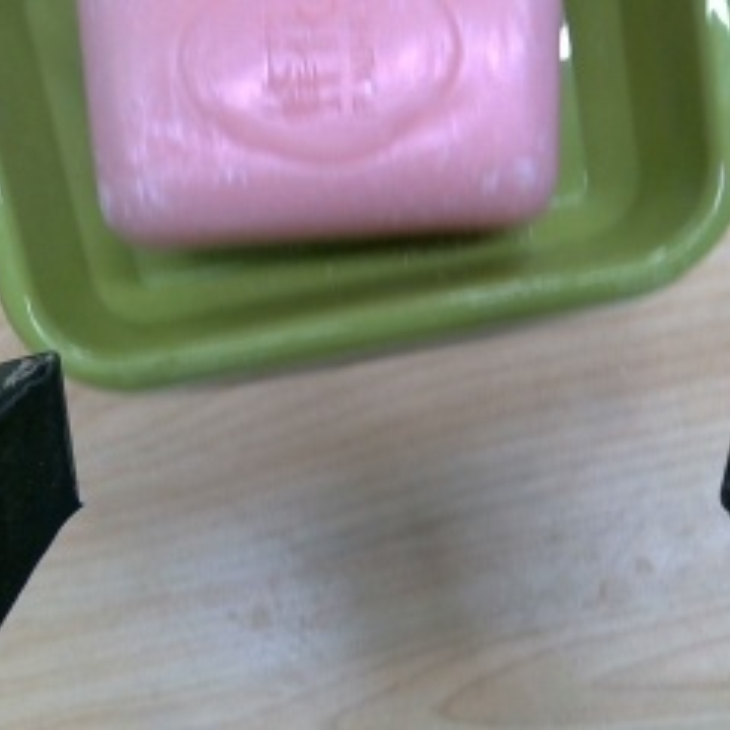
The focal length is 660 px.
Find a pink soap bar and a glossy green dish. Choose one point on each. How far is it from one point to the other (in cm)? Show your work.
Pink soap bar: pixel (323, 117), depth ≈ 10.2 cm
Glossy green dish: pixel (658, 229), depth ≈ 11.6 cm
Difference across the image ≈ 6.1 cm
Depth difference = 11.6 - 10.2 = 1.4 cm
Straight-line distance = √(difference across the image² + depth difference²) = √(6.1² + 1.4²) = 6.3 cm
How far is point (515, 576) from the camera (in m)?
0.160
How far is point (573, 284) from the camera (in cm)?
11.1
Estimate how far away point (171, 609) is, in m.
0.165
